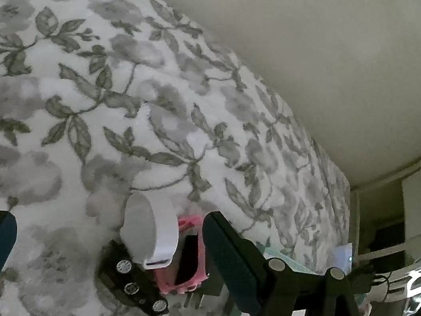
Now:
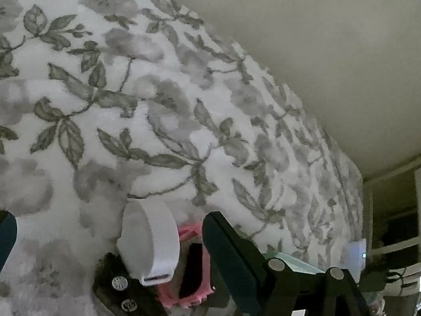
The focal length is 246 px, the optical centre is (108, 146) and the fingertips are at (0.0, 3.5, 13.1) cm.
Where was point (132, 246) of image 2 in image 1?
[134, 234]
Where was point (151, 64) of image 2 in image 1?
[153, 69]
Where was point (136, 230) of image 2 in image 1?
[138, 221]
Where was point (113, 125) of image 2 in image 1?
[118, 124]
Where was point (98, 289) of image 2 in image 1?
[102, 274]
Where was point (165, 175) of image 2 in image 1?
[164, 171]
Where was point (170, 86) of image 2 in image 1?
[170, 91]
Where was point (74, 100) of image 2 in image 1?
[84, 99]
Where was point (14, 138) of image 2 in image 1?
[27, 132]
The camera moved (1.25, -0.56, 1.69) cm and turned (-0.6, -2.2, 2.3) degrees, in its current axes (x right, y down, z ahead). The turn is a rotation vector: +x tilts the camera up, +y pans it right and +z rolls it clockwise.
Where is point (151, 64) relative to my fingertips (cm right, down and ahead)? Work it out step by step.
In image 1: (153, 69)
Lens distortion: small
With the camera's turn undone = (153, 69) rotated by (0.6, 2.2, -2.3) degrees = (160, 64)
Disparity in x = 160 - 151 = 9 px, too small to triangulate
Depth by eye ≈ 24.4 cm
Right of the camera ≈ 4.5 cm
Down from the camera ≈ -8.5 cm
Offset = (right, down, depth) - fingertips = (4.5, -8.5, 24.4) - (0.0, 3.5, 13.1) = (4.5, -12.0, 11.3) cm
Between the fingers? no
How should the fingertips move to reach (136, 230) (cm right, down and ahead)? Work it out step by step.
In image 1: (138, 221)
Lens distortion: too large to triangulate
Depth by eye ≈ 15.5 cm
Right of the camera ≈ 1.9 cm
Down from the camera ≈ 5.6 cm
Offset = (right, down, depth) - fingertips = (1.9, 5.6, 15.5) - (0.0, 3.5, 13.1) = (1.9, 2.1, 2.4) cm
Between the fingers? no
